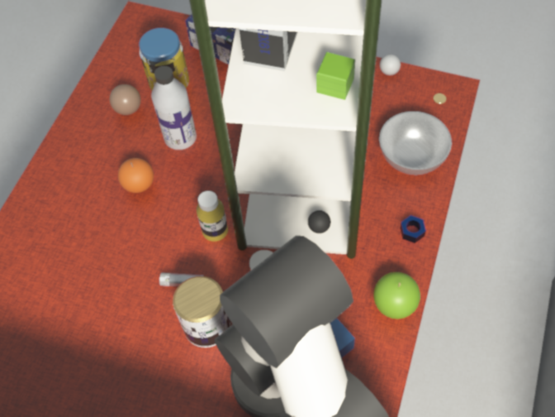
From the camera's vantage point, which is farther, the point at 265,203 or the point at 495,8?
the point at 495,8

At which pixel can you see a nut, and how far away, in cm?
[415,223], 123.3 cm

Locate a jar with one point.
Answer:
[163,54]

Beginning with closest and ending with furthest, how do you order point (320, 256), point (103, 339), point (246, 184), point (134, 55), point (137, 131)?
point (320, 256), point (246, 184), point (103, 339), point (137, 131), point (134, 55)

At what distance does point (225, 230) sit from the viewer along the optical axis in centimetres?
124.0

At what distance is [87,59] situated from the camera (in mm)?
2451

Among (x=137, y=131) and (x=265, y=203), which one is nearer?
(x=265, y=203)

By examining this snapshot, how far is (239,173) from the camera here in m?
1.10

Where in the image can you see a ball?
[390, 64]

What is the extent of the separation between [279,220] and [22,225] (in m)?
0.44

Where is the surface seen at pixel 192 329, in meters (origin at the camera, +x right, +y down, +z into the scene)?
(-0.125, 0.179, 1.084)

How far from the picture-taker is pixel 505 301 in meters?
1.94

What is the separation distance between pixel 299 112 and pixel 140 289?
0.45 metres

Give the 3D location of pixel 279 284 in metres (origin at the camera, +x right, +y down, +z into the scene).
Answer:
(0.002, 0.074, 0.717)

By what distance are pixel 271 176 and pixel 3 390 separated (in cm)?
52.2

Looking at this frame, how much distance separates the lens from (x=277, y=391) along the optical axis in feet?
3.42

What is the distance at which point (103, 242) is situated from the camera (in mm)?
1254

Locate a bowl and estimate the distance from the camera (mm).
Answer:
(415,142), 1327 mm

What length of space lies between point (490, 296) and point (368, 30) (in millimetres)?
1345

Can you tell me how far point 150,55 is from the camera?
1320 mm

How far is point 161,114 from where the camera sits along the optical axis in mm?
1267
